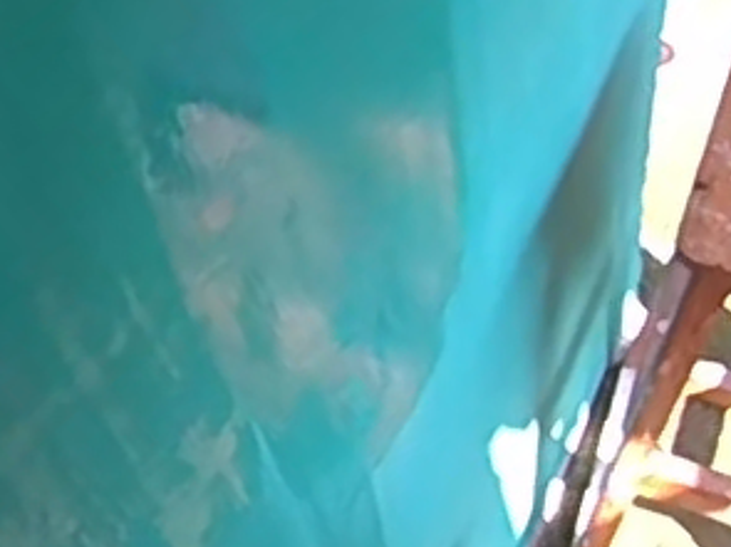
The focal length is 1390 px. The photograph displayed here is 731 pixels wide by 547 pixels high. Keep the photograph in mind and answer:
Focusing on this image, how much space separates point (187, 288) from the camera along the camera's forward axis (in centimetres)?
64.6

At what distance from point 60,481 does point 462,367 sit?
57.5 cm

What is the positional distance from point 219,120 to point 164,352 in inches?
4.26

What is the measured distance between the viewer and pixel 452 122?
0.92 m

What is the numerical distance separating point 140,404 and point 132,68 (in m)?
0.16

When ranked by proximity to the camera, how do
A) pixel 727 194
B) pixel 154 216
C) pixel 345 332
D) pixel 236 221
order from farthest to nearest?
pixel 727 194
pixel 345 332
pixel 236 221
pixel 154 216

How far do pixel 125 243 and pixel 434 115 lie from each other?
0.34 metres

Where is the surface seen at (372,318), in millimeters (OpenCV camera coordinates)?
(5, 29, 895)

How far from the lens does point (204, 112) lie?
62.1 cm

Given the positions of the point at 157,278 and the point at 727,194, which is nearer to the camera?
the point at 157,278

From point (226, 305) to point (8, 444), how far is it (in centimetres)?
15.2

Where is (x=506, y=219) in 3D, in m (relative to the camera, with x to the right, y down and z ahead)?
(0.111, -0.043, 1.090)

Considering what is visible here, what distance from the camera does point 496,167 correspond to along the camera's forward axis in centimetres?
101.6

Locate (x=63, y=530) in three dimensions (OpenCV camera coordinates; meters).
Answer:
(-0.130, 0.112, 0.619)

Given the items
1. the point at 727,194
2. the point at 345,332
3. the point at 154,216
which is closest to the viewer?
the point at 154,216

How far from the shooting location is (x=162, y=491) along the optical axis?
0.70 m

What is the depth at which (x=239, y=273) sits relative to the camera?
69.4 centimetres

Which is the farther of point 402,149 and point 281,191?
point 402,149

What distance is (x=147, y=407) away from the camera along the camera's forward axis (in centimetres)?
65.2

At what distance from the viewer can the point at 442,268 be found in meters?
0.98

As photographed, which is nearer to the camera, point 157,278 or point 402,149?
point 157,278

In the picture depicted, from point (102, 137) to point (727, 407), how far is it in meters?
1.32

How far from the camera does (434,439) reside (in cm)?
113.8
